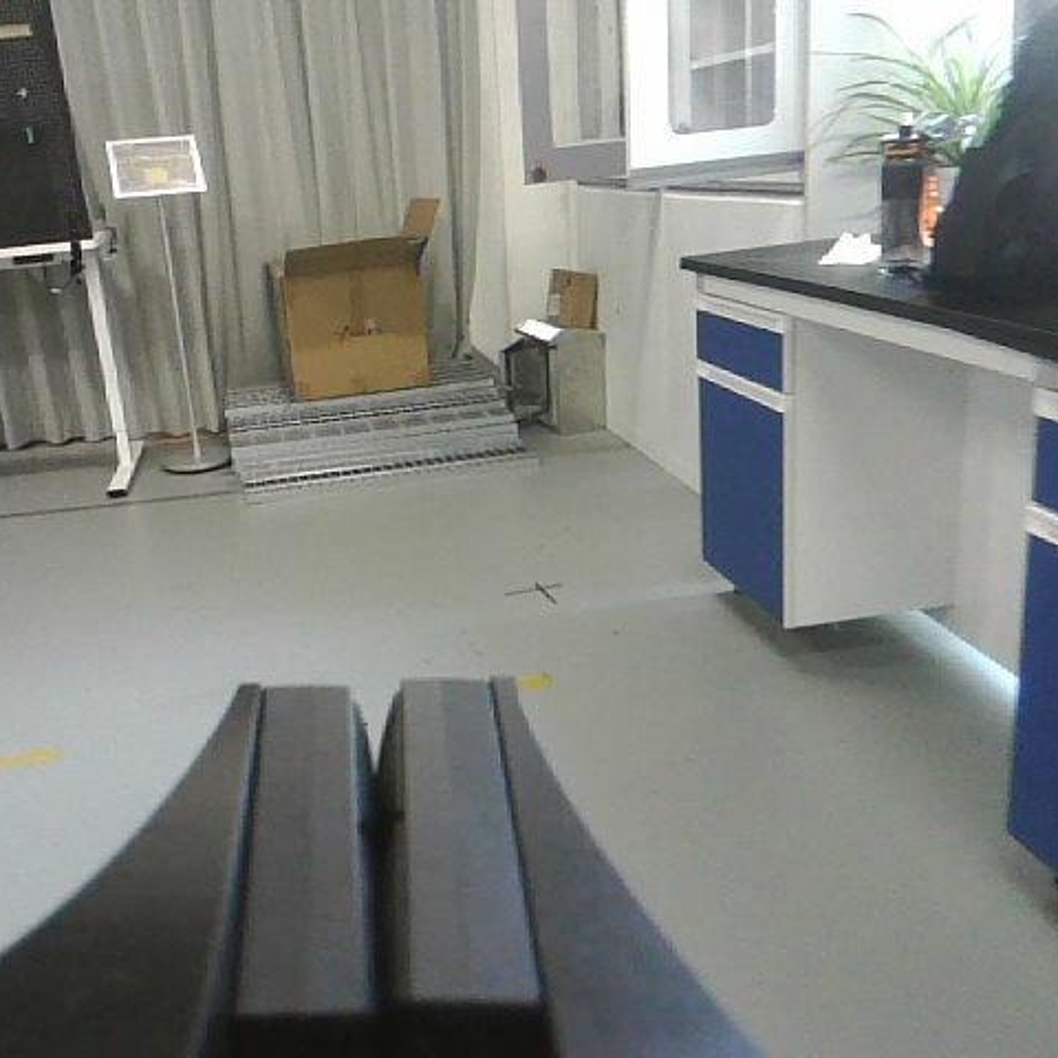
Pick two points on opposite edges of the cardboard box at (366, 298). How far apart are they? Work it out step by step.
Actual size ≈ 50.0 cm
Edge pixels: (281, 298), (424, 298)
Size in pixels = 424 − 281 = 143 px
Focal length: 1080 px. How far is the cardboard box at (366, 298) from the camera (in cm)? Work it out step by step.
Depth = focal length × actual size ÷ size in pixels = 1080 × 50.0 ÷ 143 = 377.6 cm
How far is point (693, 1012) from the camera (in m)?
0.071
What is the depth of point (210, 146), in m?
4.127
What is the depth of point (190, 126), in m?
4.076
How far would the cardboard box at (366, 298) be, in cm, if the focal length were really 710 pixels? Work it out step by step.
Depth = focal length × actual size ÷ size in pixels = 710 × 50.0 ÷ 143 = 248.3 cm
